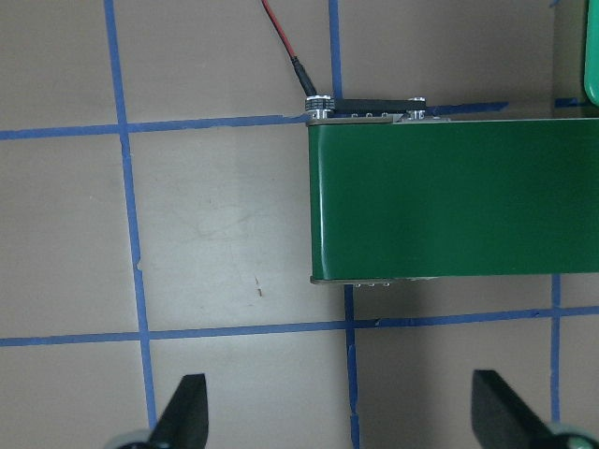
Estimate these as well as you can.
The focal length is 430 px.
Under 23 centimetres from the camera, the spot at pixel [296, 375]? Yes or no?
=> no
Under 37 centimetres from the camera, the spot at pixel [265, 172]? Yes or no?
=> no
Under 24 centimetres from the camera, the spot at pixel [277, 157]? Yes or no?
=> no
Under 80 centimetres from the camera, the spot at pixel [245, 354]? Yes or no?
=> yes
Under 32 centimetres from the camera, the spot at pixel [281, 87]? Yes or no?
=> no
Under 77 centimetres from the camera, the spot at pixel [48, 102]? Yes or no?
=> yes
